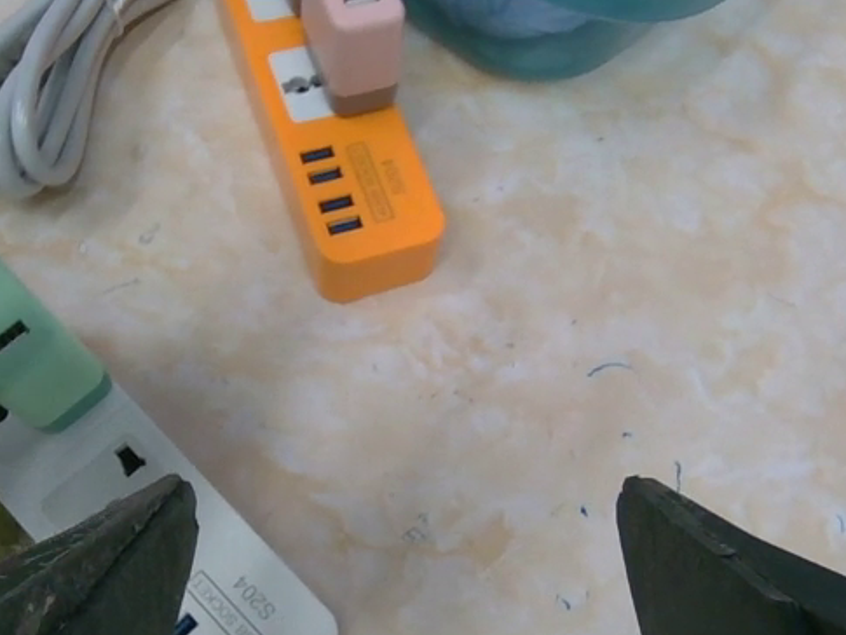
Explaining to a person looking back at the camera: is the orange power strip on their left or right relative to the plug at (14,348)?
left
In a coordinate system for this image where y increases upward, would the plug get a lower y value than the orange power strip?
yes
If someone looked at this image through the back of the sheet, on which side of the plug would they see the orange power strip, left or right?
left
